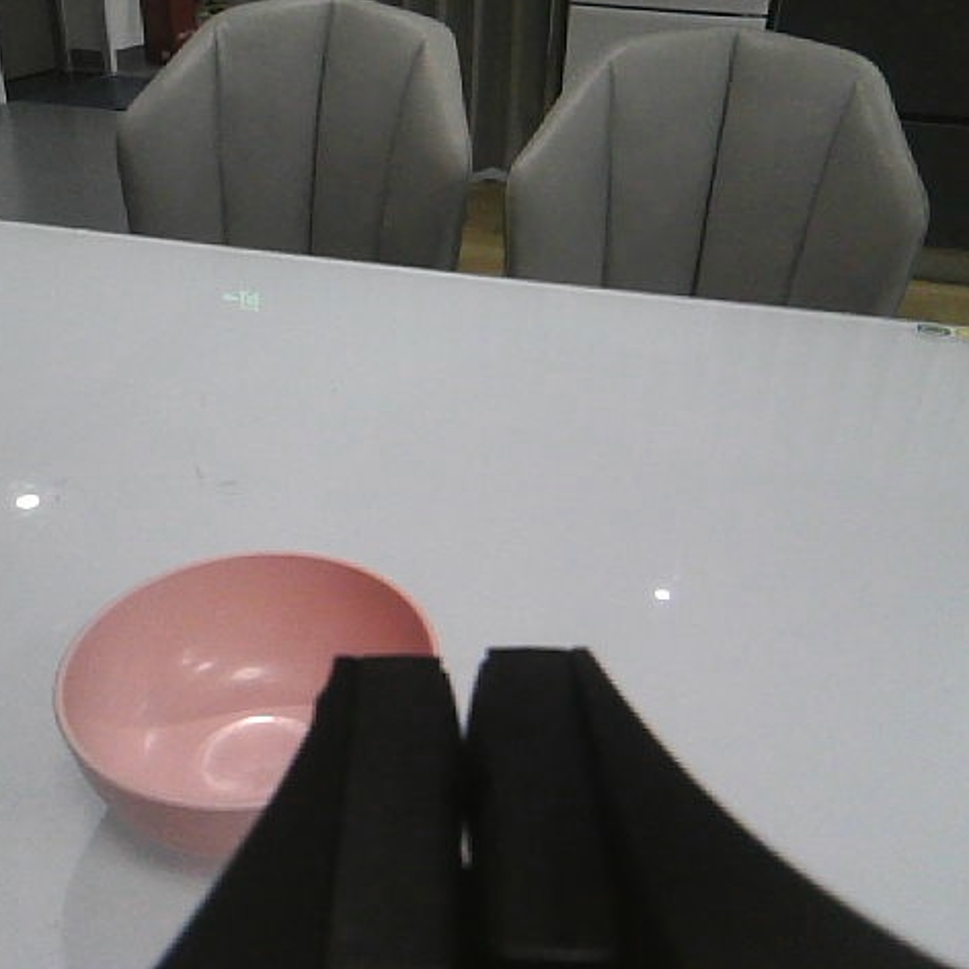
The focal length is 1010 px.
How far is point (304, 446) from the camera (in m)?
0.617
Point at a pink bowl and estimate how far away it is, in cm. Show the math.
Position in the image: (187, 690)
Opposite edges: (100, 796), (340, 563)
Size in pixels = √((340 − 100)² + (796 − 563)²) = 334 px
Real size ≈ 13.0 cm
Depth = focal length × real size ÷ size in pixels = 1010 × 13.0 ÷ 334 = 39.3 cm
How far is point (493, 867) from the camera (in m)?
0.081
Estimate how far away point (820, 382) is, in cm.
71.9
